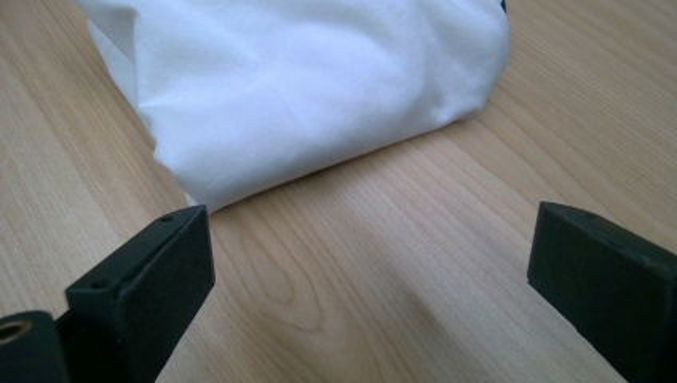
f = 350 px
Where along the depth axis is the cloth at [304, 88], counting from the camera? Report lengths in inches.
=> 5.2 in
Need depth of point [390, 107] from the camera. Report lengths in inches.
=> 5.3 in
How much distance separates the camera from point [339, 342]? Report lengths in inches.
=> 4.7 in
hey which is further back, point [195, 27] or point [457, 114]
=> point [457, 114]
Give the 3D distance separating point [545, 107] and the cloth at [304, 88]. Report lengths in inches.
=> 4.9 in
distance camera point [524, 176]
Report lengths in inches.
=> 6.1 in
